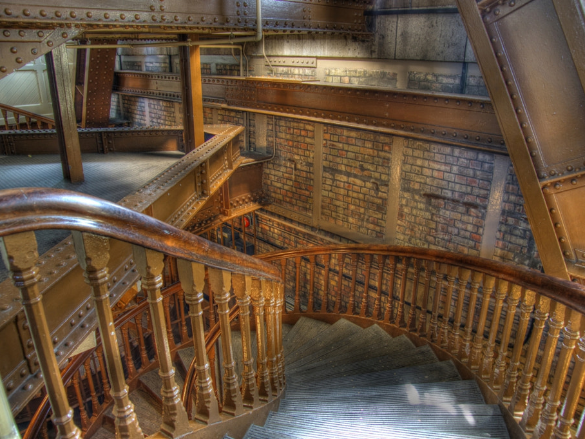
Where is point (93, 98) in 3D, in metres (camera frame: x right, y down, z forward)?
(-3.77, -2.30, 8.16)

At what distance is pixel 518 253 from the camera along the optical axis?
491cm

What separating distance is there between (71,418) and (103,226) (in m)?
0.56

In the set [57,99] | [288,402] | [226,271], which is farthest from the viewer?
[57,99]

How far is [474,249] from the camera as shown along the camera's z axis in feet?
17.4

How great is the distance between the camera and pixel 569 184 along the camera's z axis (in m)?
2.90

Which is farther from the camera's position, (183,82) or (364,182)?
(364,182)

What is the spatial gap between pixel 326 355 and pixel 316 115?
3972 millimetres

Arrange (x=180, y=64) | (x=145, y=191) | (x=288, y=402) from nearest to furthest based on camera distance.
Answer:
(x=288, y=402)
(x=145, y=191)
(x=180, y=64)

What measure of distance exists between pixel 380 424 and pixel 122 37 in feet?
18.3

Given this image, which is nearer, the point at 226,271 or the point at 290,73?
the point at 226,271

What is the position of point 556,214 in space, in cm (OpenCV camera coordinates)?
(189, -4, 301)

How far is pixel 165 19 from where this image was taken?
3.88 meters

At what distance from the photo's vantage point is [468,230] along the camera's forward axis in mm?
5304

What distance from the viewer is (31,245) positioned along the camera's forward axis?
1050mm

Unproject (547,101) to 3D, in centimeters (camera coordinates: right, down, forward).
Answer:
(173, -80, 285)

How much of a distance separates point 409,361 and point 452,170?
276 centimetres

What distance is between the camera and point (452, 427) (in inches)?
98.4

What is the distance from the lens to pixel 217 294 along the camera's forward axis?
1.83 metres

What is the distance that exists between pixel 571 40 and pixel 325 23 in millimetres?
3529

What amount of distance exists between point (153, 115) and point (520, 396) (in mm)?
9731

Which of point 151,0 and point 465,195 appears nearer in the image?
point 151,0

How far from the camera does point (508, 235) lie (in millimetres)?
4942
